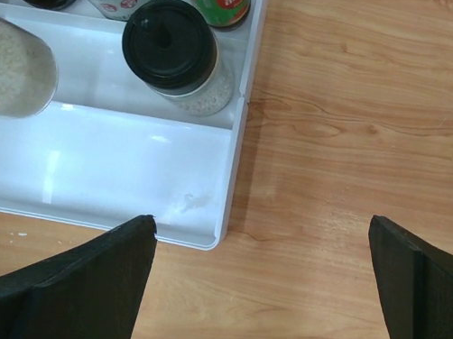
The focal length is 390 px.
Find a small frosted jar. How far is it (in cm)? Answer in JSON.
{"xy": [174, 58], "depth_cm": 26.1}
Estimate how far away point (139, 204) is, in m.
0.372
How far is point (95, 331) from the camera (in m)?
0.101
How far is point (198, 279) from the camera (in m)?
0.370
